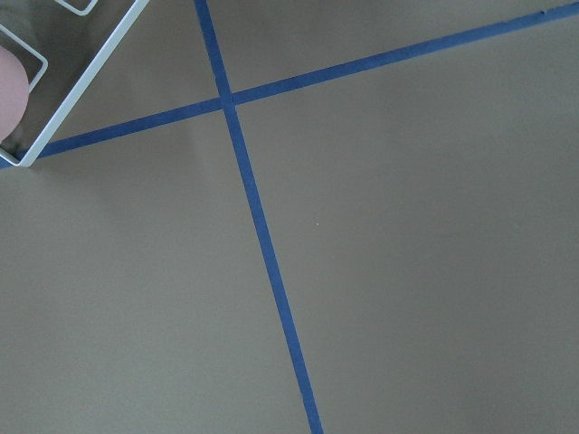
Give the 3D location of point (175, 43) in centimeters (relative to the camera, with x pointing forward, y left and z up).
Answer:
(33.4, 9.1, 14.0)

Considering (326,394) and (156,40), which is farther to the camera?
(326,394)

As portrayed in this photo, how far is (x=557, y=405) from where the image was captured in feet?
1.184

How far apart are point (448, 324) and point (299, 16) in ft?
0.919

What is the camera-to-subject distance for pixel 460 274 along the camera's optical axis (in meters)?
0.351

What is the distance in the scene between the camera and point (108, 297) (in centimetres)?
34.8

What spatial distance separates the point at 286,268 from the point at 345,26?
0.201m

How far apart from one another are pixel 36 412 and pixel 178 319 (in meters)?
0.146

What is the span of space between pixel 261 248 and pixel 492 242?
0.631 ft

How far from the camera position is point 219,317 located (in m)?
0.351

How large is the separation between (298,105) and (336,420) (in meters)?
0.267

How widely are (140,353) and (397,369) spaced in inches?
8.52

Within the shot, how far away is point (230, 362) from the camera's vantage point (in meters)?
0.353

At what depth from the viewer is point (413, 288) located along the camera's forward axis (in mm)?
352

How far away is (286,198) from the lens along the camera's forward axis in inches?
13.57

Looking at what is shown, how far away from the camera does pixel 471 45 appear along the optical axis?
338 millimetres

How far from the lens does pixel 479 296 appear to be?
353mm

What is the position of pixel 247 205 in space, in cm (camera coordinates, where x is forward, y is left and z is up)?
(34.5, 3.5, 1.1)

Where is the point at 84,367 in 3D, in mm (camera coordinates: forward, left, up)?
(352, 172, -124)
